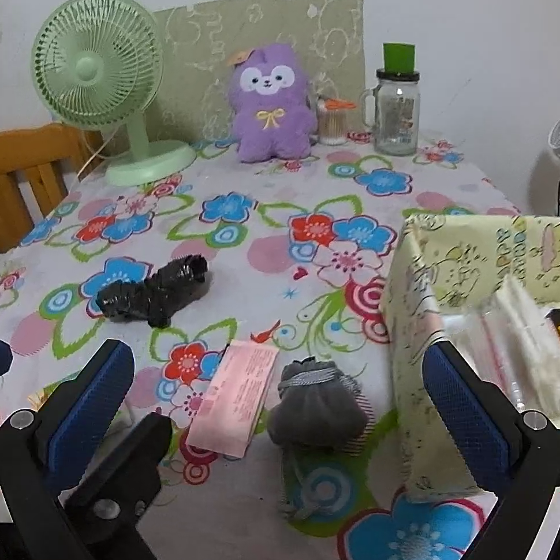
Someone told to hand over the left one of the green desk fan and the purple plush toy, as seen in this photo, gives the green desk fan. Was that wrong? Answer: No.
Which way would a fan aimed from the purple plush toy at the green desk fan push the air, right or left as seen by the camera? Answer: Left.
